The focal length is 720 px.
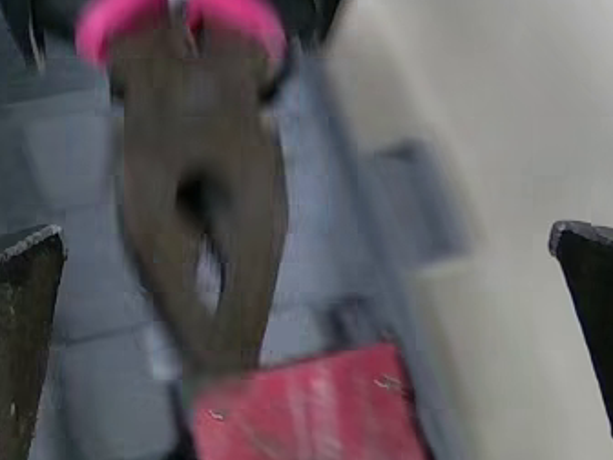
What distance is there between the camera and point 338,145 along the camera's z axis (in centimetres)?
22.0

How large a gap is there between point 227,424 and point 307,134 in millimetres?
89

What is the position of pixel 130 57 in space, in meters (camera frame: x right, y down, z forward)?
(-0.029, -0.028, 0.115)

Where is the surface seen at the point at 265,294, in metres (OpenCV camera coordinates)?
(-0.006, 0.009, 0.103)

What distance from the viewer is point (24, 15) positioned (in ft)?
0.376

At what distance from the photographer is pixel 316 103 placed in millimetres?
225

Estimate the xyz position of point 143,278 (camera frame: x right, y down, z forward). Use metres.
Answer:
(-0.024, 0.007, 0.102)

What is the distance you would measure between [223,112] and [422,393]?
0.114m

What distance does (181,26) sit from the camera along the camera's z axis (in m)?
0.120

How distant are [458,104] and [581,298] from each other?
15.3 cm

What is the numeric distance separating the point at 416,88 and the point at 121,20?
14.4cm

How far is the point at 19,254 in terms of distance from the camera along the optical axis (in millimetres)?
84

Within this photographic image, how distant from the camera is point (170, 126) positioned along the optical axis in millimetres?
111

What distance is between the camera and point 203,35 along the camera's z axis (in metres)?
0.121

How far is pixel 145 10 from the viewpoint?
11.7cm

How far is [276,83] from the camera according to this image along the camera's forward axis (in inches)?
5.07

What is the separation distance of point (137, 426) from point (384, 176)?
0.100 meters

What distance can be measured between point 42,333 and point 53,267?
0.011 metres
